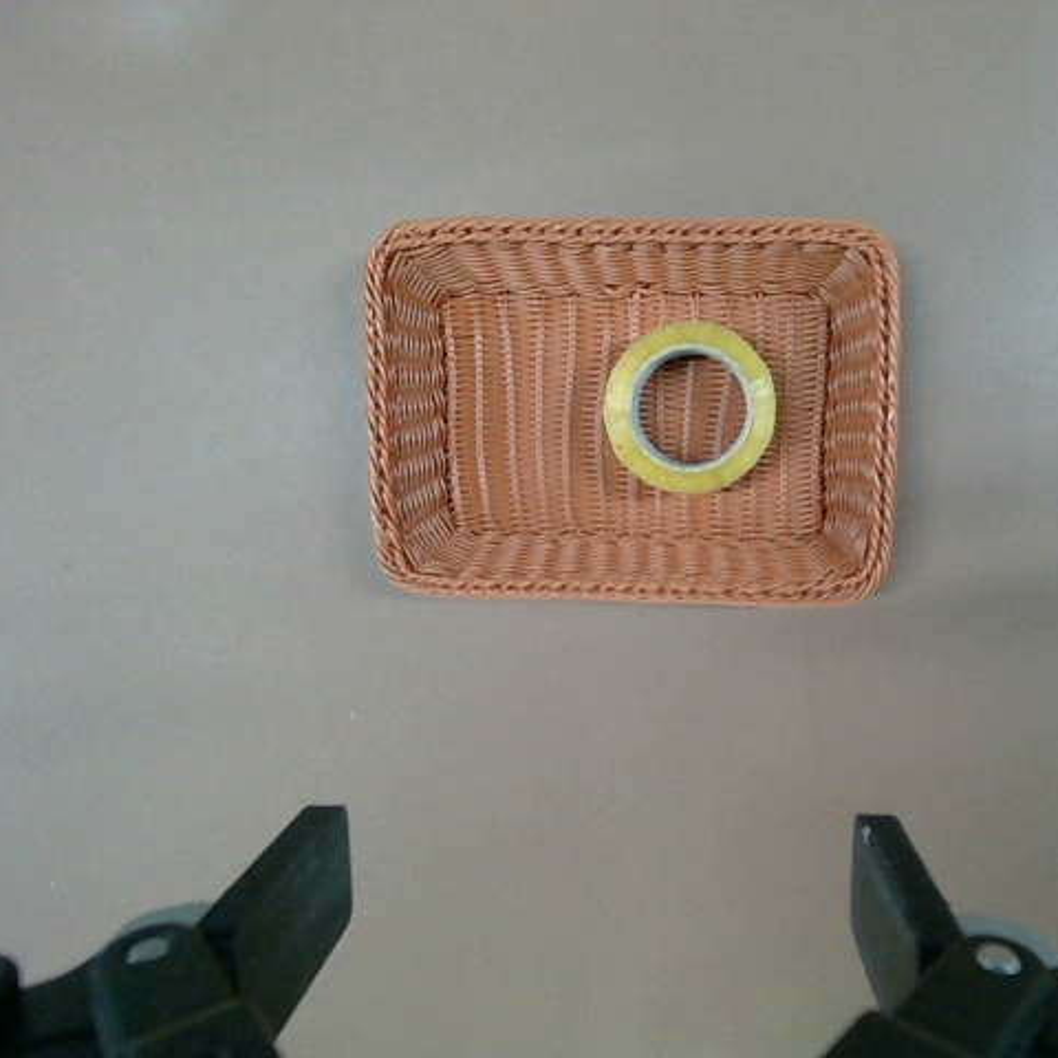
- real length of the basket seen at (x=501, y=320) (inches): 13.5
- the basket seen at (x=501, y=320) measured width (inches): 9.6
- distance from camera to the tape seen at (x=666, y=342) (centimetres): 55.5
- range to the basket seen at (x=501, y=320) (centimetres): 60.7
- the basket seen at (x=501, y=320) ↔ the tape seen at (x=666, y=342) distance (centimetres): 13.1
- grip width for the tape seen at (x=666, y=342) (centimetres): 11.2
